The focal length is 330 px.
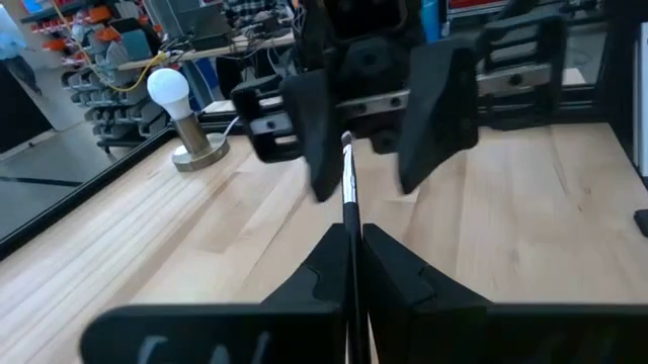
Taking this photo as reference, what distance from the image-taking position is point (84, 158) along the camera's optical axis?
3273 mm

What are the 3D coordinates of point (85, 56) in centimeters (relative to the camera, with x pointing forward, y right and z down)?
(250.4, -186.1, -99.6)

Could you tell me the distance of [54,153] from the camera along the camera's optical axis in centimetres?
362.7

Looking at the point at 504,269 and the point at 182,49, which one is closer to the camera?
the point at 504,269

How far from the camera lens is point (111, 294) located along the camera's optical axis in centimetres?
33.6

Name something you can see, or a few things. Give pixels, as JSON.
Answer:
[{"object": "makeup brush", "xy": [350, 187]}]

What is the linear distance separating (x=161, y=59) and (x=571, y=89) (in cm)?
236.4

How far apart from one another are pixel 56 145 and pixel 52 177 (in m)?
1.131

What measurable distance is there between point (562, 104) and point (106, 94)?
320.0 centimetres

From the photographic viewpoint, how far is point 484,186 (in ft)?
1.113

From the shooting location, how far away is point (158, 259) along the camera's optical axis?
0.366m

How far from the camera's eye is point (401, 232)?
1.033 ft

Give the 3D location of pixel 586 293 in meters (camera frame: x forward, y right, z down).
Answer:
(0.226, 0.181, 0.076)

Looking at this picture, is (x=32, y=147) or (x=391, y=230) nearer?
(x=391, y=230)

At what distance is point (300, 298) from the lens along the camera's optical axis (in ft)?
0.198

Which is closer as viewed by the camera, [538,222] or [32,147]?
[538,222]

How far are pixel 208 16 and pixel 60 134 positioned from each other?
3.388 meters

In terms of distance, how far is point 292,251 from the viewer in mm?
327
